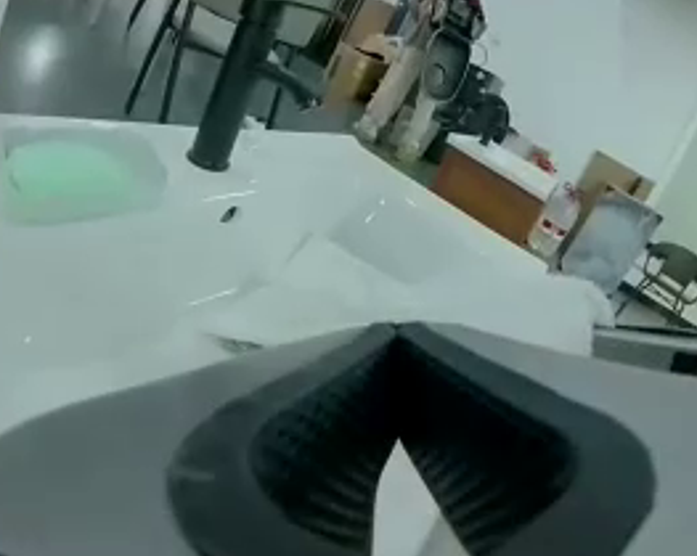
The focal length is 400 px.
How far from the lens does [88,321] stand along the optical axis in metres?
0.26

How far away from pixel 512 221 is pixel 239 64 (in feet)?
3.92

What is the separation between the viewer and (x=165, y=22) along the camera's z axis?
1.14m

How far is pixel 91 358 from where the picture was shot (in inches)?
9.63

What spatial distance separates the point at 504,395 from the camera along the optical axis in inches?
3.20

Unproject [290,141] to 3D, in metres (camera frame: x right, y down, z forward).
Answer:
(-0.086, -0.189, 0.548)

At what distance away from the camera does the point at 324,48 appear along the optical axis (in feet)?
15.24

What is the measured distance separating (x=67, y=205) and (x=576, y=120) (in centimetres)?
390.2

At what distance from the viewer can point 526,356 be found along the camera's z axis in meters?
0.10

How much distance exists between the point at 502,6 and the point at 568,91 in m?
1.11

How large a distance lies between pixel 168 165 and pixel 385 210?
0.985 feet

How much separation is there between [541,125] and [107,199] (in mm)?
3857

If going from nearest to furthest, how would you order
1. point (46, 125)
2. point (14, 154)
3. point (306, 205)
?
point (14, 154) → point (46, 125) → point (306, 205)

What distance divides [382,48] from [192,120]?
9.491 feet

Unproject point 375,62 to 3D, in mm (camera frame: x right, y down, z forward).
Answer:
(240, -2097, 3530)

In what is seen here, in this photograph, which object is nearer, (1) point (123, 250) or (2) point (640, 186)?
(1) point (123, 250)

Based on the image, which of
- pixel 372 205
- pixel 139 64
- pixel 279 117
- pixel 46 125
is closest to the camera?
pixel 46 125

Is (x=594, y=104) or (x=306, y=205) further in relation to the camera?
(x=594, y=104)

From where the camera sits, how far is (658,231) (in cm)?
307.3

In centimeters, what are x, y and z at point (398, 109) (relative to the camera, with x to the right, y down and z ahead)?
(34.6, -115.2, 259.5)

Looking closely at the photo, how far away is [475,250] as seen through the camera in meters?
0.56

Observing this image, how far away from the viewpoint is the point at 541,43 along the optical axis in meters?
3.05

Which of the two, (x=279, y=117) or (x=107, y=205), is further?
(x=279, y=117)
